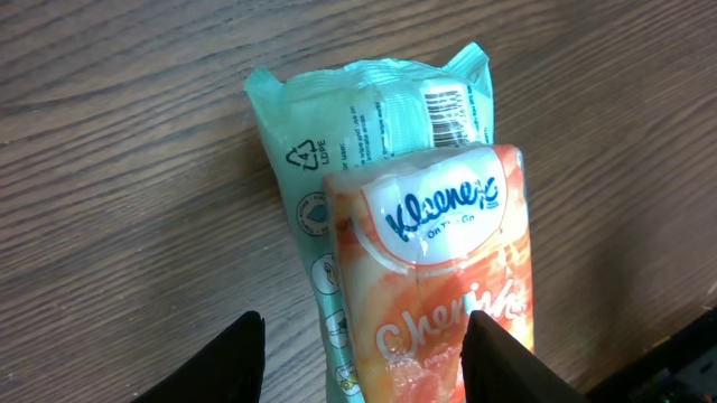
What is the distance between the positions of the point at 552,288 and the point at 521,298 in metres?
0.21

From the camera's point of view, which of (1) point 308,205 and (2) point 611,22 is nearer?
(1) point 308,205

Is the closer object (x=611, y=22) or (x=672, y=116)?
(x=611, y=22)

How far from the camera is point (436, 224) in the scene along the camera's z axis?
0.09 m

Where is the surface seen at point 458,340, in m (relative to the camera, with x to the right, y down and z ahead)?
(0.027, 0.038, 0.100)

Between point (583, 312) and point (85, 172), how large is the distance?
0.36 metres

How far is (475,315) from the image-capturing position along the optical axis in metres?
0.09

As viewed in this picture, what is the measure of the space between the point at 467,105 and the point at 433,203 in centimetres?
4.6

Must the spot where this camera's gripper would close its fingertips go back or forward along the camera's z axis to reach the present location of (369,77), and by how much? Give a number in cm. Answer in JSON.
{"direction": "forward", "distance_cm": 2.1}

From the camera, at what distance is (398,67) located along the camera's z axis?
0.403 ft

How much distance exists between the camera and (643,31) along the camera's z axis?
26.2 centimetres

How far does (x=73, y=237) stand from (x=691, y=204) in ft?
1.48

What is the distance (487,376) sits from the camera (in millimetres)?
77

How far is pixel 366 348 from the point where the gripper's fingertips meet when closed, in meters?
0.006

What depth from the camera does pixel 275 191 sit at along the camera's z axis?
209 millimetres

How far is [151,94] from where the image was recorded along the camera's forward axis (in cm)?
18.2

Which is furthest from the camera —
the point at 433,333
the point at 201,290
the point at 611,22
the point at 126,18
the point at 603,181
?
the point at 603,181

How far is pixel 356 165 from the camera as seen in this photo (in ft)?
0.35

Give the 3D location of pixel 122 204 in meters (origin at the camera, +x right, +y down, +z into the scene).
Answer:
(-0.123, 0.001, 0.188)

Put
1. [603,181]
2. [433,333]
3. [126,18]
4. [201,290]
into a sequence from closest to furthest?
[433,333] → [126,18] → [201,290] → [603,181]

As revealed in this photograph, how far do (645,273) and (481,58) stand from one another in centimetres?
29.6

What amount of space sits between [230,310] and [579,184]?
26.0 cm

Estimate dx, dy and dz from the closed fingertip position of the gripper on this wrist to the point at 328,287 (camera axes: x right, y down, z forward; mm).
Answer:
(-8, -8, 15)

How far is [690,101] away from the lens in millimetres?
287

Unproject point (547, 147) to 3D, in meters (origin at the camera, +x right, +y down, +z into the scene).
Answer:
(0.133, -0.039, 0.257)

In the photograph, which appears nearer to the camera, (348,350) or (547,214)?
(348,350)

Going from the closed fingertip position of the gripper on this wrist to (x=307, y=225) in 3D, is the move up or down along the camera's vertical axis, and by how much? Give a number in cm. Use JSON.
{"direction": "up", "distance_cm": 2.7}
